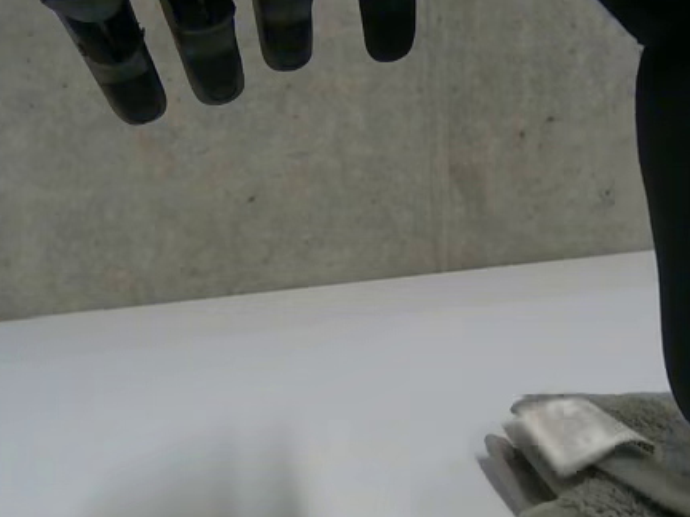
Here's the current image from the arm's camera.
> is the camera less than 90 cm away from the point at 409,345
Yes.
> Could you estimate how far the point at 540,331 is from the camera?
49.2 cm.
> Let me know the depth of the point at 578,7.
69.2 cm.
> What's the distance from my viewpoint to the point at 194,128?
65.0 cm.
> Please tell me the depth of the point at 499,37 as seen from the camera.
68.3 cm.
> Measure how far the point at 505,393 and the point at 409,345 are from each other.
11.5 cm.
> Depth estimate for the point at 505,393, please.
37.7 cm.
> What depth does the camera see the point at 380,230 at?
69.8 cm.
